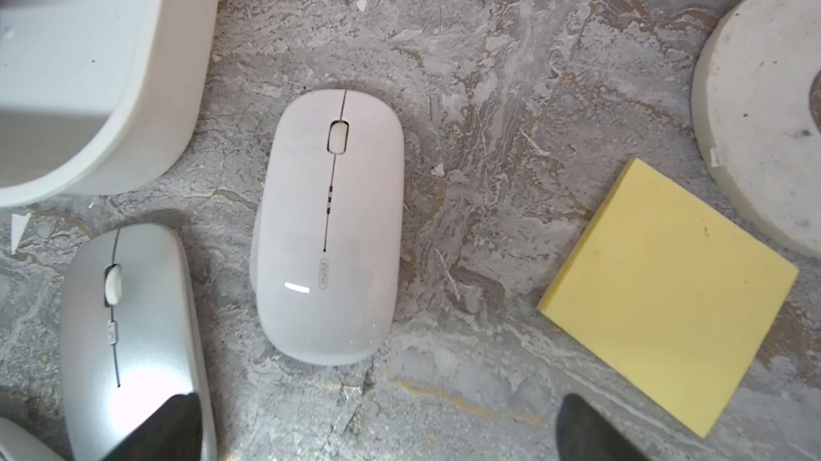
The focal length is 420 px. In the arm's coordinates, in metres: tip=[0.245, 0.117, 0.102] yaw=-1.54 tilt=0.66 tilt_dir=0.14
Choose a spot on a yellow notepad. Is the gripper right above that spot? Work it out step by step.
Yellow notepad: pixel (668, 292)
Going straight down, the gripper lands at: (399, 341)
Error right in the image ≈ 0.112 m
Error up in the image ≈ 0.022 m
Image right, in the arm's axes = (cos(yaw), sin(yaw)) = (cos(-1.54), sin(-1.54)) = (0.031, -1.000)
Image up, in the arm's axes = (-sin(yaw), cos(yaw)) = (1.000, 0.031)
Move = error right · image right + error up · image up = 0.112 · (0.031, -1.000) + 0.022 · (1.000, 0.031) = (0.025, -0.111) m
Goal = tip + move = (0.245, 0.117) + (0.025, -0.111) = (0.270, 0.006) m
Distance to move = √(0.025² + (-0.111)²) = 0.114 m
Lined up (within 0.02 m)? 0.114 ≥ 0.02, so no
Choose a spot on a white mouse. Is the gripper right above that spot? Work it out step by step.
White mouse: pixel (329, 214)
Going straight down, the gripper lands at: (399, 341)
Error right in the image ≈ -0.026 m
Error up in the image ≈ 0.050 m
Image right, in the arm's axes = (cos(yaw), sin(yaw)) = (cos(-1.54), sin(-1.54)) = (0.031, -1.000)
Image up, in the arm's axes = (-sin(yaw), cos(yaw)) = (1.000, 0.031)
Move = error right · image right + error up · image up = -0.026 · (0.031, -1.000) + 0.050 · (1.000, 0.031) = (0.049, 0.028) m
Goal = tip + move = (0.245, 0.117) + (0.049, 0.028) = (0.294, 0.145) m
Distance to move = √(0.049² + 0.028²) = 0.056 m
Lined up (within 0.02 m)? 0.056 ≥ 0.02, so no
